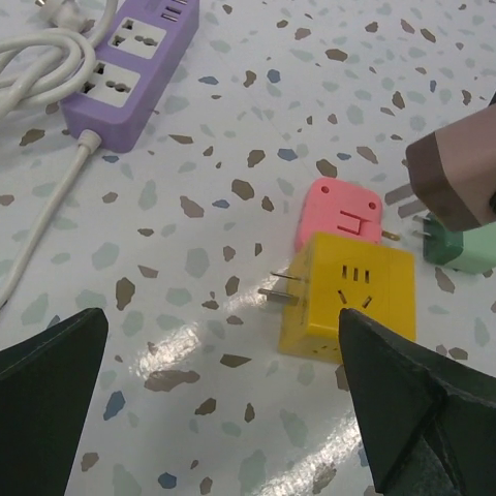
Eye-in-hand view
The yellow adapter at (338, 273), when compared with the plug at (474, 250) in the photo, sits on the left.
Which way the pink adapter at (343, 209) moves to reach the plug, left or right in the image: right.
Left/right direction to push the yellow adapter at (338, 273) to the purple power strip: left.
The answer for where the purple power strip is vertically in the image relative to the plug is up.
